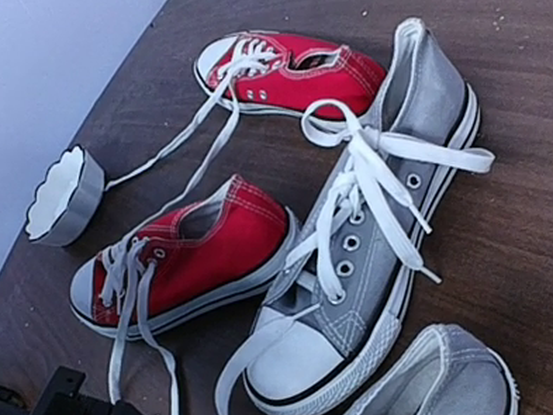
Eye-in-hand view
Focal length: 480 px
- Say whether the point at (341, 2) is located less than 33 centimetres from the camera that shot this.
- no
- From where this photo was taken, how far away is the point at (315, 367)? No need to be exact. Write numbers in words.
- twenty-five centimetres
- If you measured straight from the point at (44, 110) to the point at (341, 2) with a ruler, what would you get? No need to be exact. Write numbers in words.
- fifty-five centimetres
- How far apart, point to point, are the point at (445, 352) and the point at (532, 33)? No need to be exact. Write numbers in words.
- twenty-seven centimetres
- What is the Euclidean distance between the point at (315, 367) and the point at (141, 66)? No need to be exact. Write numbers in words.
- sixty centimetres
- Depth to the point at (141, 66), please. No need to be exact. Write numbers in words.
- seventy-one centimetres
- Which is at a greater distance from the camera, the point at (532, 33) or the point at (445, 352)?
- the point at (532, 33)
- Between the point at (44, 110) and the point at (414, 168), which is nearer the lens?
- the point at (414, 168)
